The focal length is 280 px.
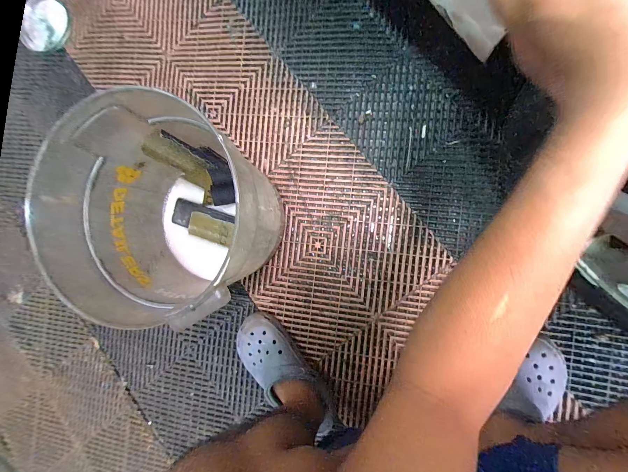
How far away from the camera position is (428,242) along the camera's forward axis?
57.1cm

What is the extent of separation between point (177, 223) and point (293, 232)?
0.246 meters

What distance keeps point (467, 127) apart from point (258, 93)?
46.1cm

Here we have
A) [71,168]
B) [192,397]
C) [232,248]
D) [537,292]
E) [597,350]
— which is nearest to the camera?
[537,292]

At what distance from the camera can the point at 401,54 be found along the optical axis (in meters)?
0.594

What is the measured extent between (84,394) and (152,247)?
489 millimetres

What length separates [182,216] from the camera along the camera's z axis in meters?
0.594

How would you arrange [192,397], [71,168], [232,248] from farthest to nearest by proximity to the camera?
[192,397]
[71,168]
[232,248]

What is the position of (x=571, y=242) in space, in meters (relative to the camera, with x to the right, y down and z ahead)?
(0.166, 0.004, 0.177)

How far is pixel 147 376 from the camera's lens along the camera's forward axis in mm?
676

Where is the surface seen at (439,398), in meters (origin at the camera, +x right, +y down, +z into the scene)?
(0.094, 0.121, 0.206)

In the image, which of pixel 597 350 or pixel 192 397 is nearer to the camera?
pixel 597 350

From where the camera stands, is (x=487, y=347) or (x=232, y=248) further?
(x=232, y=248)

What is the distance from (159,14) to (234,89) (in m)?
0.271

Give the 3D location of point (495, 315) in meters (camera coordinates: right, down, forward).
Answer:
(0.124, 0.055, 0.190)

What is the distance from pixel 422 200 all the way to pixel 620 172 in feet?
1.370

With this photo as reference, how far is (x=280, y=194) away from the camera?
62.7cm

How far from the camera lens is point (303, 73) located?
62.4 centimetres

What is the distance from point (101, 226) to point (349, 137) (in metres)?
0.506

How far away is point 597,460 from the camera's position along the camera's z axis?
11.32 inches

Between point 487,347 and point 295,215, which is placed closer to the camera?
point 487,347

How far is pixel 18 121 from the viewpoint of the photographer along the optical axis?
2.144ft

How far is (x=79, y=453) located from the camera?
2.277 feet
